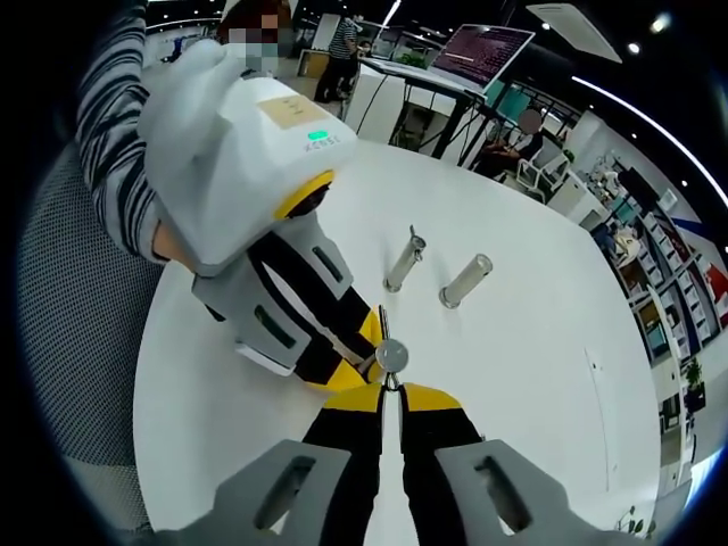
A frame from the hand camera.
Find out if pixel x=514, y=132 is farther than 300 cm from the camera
no
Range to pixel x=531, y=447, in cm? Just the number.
16.6
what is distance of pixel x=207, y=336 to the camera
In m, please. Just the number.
0.151
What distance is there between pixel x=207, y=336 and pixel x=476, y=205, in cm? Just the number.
43.5
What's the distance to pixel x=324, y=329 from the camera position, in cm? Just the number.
18.7
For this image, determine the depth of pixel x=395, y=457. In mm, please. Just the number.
142
